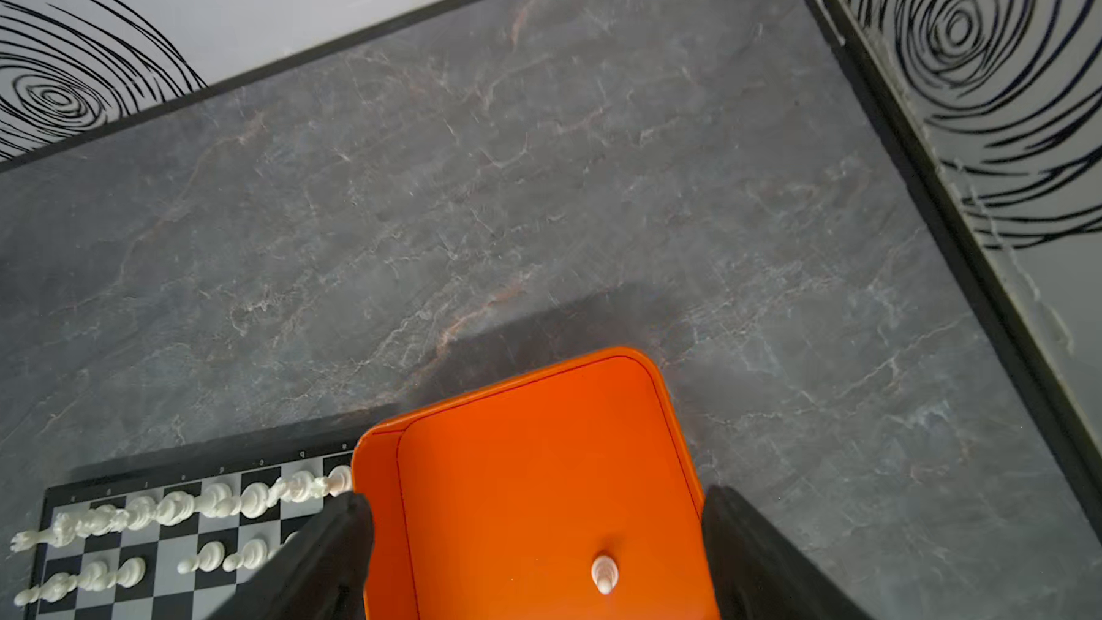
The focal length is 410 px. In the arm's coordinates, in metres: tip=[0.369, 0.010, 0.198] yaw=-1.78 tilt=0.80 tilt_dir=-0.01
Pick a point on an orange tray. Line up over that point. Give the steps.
Orange tray: at (537, 474)
Going straight down, the gripper lands at: (587, 450)
Gap right in the picture ≈ -0.032 m
Gap up in the picture ≈ -0.013 m
Picture right, in the arm's axes = (cos(yaw), sin(yaw)) = (cos(-1.78), sin(-1.78)) = (-0.208, -0.978)
Picture up, in the arm's axes = (-sin(yaw), cos(yaw)) = (0.978, -0.208)
Move = gap right × picture right + gap up × picture up = -0.032 × (-0.208, -0.978) + (-0.013) × (0.978, -0.208) = (-0.006, 0.034) m
New position = tip + move = (0.369, 0.010) + (-0.006, 0.034) = (0.363, 0.044) m
Length of the move = √((-0.006)² + 0.034²) = 0.035 m
Lined up already (within 0.02 m)? 0.035 ≥ 0.02, so no
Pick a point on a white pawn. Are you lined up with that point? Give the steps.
White pawn: at (211, 556)
Going straight down, the gripper lands at: (587, 450)
Gap right in the picture ≈ -0.248 m
Gap up in the picture ≈ -0.062 m
Picture right, in the arm's axes = (cos(yaw), sin(yaw)) = (cos(-1.78), sin(-1.78)) = (-0.208, -0.978)
Picture up, in the arm's axes = (-sin(yaw), cos(yaw)) = (0.978, -0.208)
Move = gap right × picture right + gap up × picture up = -0.248 × (-0.208, -0.978) + (-0.062) × (0.978, -0.208) = (-0.009, 0.255) m
New position = tip + move = (0.369, 0.010) + (-0.009, 0.255) = (0.360, 0.265) m
Length of the move = √((-0.009)² + 0.255²) = 0.255 m
Lined up (within 0.02 m)? 0.255 ≥ 0.02, so no
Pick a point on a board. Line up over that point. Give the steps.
Board: at (153, 612)
Going straight down, the gripper lands at: (587, 450)
Gap right in the picture ≈ -0.290 m
Gap up in the picture ≈ -0.095 m
Picture right, in the arm's axes = (cos(yaw), sin(yaw)) = (cos(-1.78), sin(-1.78)) = (-0.208, -0.978)
Picture up, in the arm's axes = (-sin(yaw), cos(yaw)) = (0.978, -0.208)
Move = gap right × picture right + gap up × picture up = -0.290 × (-0.208, -0.978) + (-0.095) × (0.978, -0.208) = (-0.033, 0.303) m
New position = tip + move = (0.369, 0.010) + (-0.033, 0.303) = (0.336, 0.313) m
Length of the move = √((-0.033)² + 0.303²) = 0.305 m
Lined up already (within 0.02 m)? 0.305 ≥ 0.02, so no
